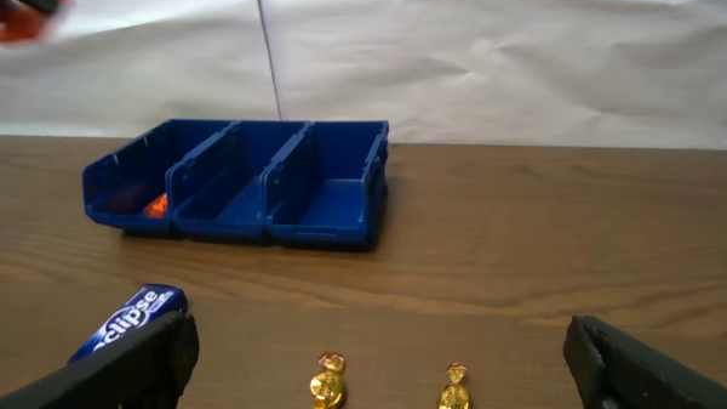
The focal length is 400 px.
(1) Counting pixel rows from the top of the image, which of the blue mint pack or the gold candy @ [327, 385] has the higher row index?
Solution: the gold candy
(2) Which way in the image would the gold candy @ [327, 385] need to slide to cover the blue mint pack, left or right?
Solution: left
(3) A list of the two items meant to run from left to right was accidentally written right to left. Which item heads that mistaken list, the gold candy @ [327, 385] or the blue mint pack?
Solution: the gold candy
